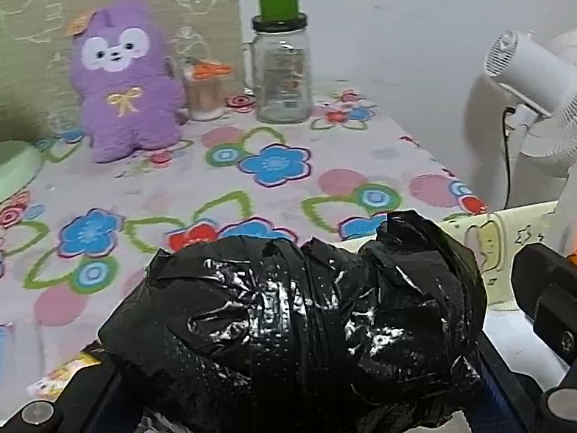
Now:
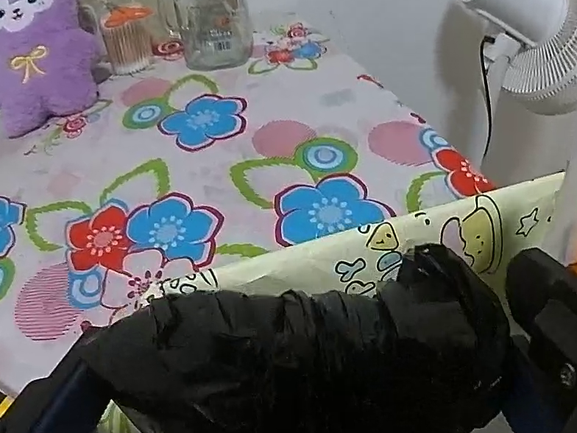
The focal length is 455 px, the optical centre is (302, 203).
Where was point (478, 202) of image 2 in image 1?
[490, 217]
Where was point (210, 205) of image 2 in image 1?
[286, 227]
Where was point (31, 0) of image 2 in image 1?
[128, 46]
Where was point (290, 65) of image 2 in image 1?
[344, 124]
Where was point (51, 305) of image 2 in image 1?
hidden
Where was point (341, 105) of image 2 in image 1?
[387, 159]
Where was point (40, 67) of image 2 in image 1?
[134, 105]
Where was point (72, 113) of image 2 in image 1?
[158, 148]
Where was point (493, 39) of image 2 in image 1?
[514, 110]
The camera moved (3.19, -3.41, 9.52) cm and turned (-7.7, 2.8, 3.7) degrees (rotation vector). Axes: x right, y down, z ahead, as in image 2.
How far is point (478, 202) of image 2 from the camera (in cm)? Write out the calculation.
Same point in image 1: (490, 217)
Lens distortion: too large to triangulate
Estimated depth ≈ 17.1 cm
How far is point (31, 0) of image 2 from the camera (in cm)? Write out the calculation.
Same point in image 1: (128, 46)
Lens distortion: too large to triangulate
Estimated depth ≈ 39.7 cm
